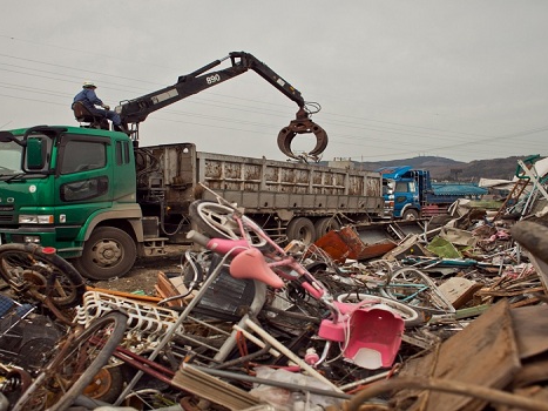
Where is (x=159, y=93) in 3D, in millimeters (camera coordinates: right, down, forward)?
(-2458, -2400, 8868)

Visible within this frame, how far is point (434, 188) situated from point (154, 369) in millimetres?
23621

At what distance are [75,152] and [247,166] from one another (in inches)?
134

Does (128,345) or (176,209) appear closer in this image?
(128,345)

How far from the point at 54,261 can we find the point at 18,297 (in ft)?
2.14

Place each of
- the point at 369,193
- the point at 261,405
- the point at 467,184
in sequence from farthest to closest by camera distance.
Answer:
the point at 467,184
the point at 369,193
the point at 261,405

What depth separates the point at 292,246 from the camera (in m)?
6.05

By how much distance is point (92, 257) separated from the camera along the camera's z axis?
662cm

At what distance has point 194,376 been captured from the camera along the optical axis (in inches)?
87.3

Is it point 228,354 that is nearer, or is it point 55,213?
point 228,354

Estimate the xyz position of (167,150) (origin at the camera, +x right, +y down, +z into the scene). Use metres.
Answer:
(-2.11, -1.08, 8.21)

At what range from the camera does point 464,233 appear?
8629mm

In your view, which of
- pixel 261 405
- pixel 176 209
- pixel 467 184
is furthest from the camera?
pixel 467 184

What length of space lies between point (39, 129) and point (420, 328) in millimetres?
5964

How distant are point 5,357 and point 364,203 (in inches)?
418

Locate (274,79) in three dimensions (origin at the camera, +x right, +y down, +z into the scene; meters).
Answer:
(0.01, -3.36, 10.96)

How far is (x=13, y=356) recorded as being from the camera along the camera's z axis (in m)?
2.88

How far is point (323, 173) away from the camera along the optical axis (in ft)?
35.1

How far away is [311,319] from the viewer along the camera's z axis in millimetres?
3152

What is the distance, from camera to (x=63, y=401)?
2.05 m

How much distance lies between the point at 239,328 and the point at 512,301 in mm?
2884

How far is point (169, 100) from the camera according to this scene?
9.07 m

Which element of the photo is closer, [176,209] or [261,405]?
[261,405]
